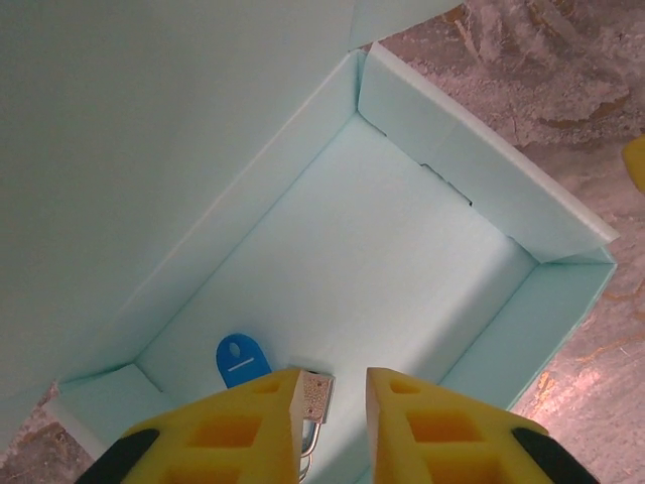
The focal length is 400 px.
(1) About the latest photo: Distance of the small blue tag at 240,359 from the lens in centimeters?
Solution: 16 cm.
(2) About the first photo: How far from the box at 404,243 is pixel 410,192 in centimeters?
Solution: 2 cm.
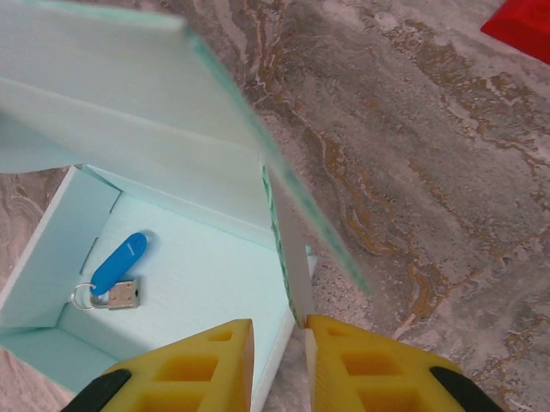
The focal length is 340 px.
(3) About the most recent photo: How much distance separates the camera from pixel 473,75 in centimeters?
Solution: 21 cm.
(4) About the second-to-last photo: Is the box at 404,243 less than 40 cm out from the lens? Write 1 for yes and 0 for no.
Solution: 1
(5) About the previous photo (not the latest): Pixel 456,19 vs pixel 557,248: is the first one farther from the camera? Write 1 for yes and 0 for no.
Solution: 1
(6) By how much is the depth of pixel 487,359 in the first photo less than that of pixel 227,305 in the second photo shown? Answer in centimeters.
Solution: 6 cm.
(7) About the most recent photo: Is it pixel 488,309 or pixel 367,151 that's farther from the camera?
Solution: Pixel 367,151.
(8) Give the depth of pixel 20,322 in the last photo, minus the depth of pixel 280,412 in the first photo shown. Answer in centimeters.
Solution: 12 cm.
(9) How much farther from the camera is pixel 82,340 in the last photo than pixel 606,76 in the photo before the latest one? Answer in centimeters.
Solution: 4 cm.
